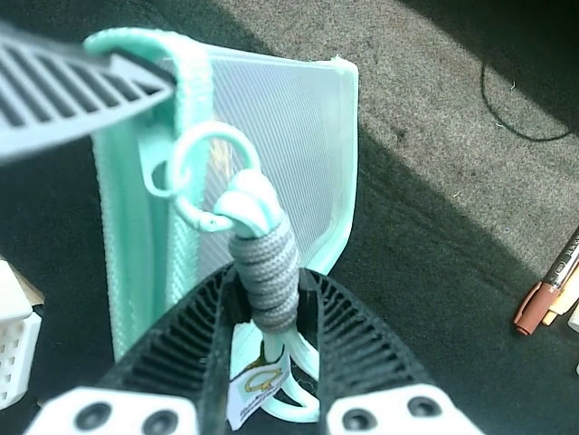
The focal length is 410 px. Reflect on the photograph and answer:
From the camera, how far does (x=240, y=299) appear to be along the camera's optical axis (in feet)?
0.409

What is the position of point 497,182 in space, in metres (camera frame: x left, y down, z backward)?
(-0.152, -0.027, -0.318)

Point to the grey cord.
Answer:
[267,258]

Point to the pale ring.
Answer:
(204, 176)

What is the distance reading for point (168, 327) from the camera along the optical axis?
0.100m

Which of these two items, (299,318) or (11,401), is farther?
(11,401)

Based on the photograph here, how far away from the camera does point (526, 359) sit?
0.301 m

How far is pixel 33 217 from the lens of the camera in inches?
11.57

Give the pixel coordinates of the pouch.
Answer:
(298, 136)

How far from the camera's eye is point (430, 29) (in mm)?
335

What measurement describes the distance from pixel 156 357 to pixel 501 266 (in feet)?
0.937

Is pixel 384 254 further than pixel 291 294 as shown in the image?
Yes

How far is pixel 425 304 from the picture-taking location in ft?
0.993

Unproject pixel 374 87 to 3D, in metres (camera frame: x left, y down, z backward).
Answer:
(-0.058, -0.103, -0.324)

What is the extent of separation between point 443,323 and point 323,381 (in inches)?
9.53

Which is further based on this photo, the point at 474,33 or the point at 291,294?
the point at 474,33

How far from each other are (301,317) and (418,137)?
23.3 centimetres

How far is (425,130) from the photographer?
32.2 centimetres

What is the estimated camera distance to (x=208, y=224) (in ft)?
0.354

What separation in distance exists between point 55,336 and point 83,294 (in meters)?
0.033
